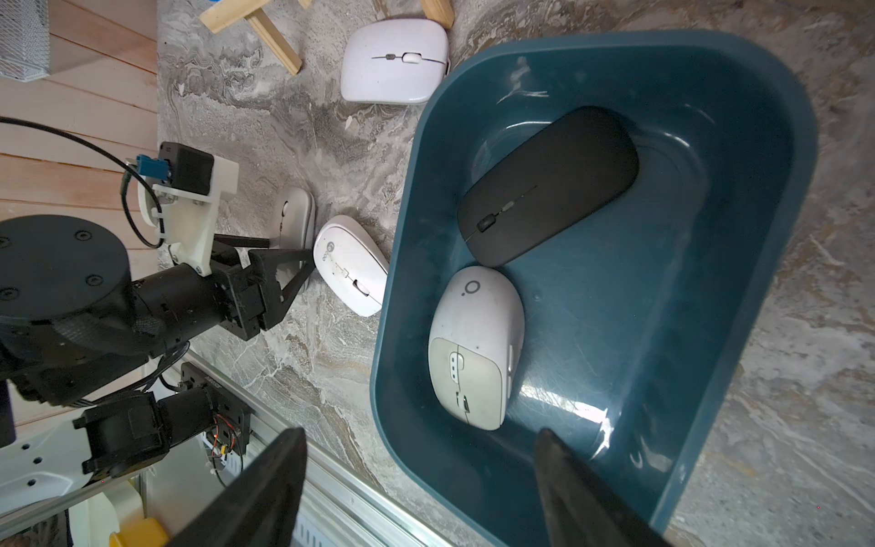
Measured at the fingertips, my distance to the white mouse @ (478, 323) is 12 centimetres.
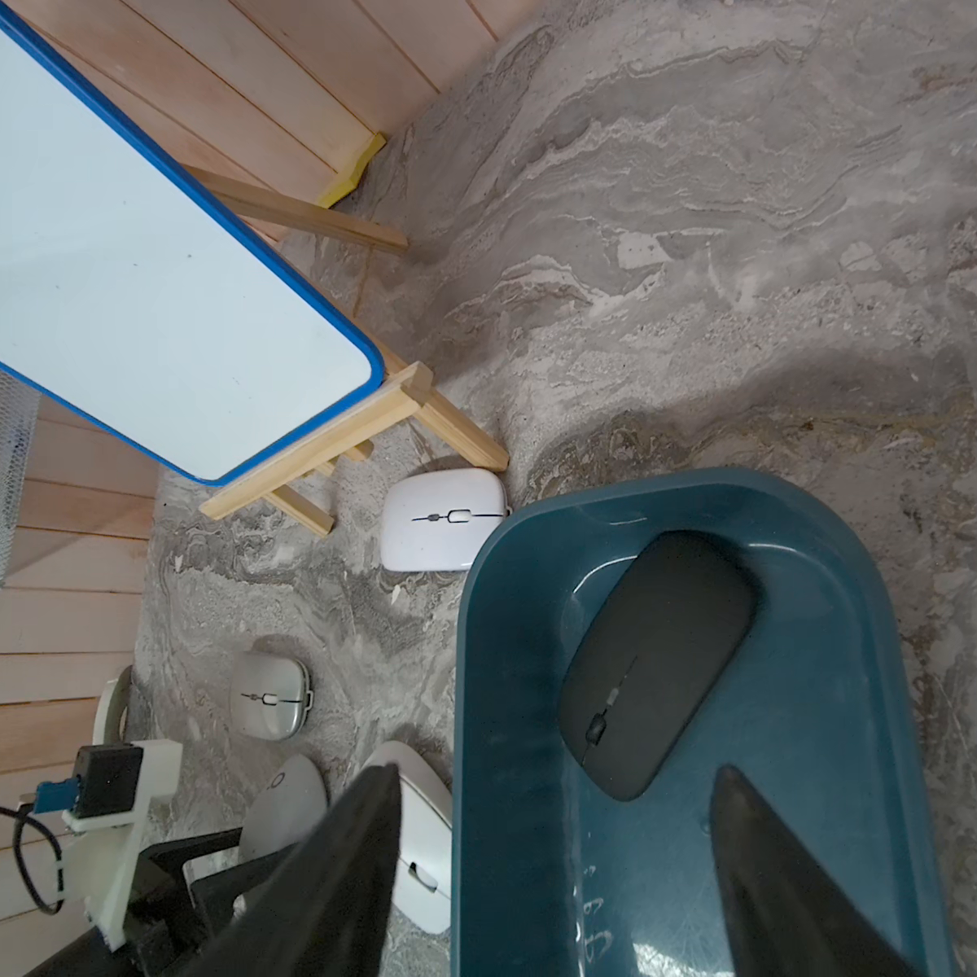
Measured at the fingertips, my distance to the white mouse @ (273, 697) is 40 centimetres.
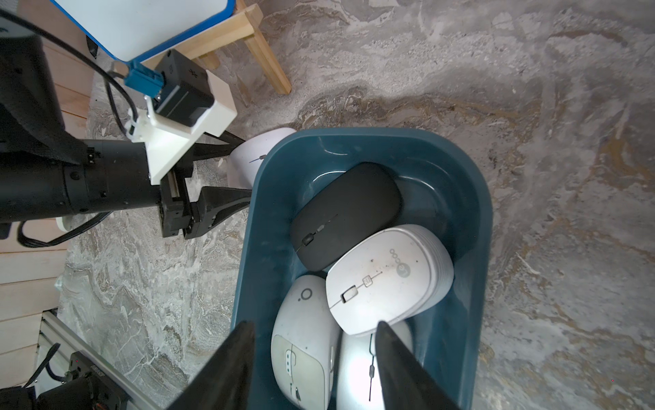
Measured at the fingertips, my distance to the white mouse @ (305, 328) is 11 centimetres.
